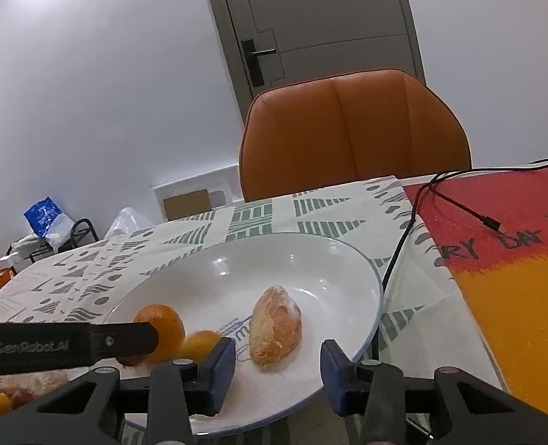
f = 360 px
Q1. Is the distance from the camera to the point at (240, 378) smaller than the distance from the camera to the point at (121, 173)? True or false?
A1. true

Q2. Is the distance from the camera to the point at (108, 120) smaller than the distance from the camera to the point at (530, 317)? True or false?
A2. false

Q3. Is the distance from the camera to the point at (547, 228) smaller than the distance from the camera to the point at (252, 90)? True or false?
A3. true

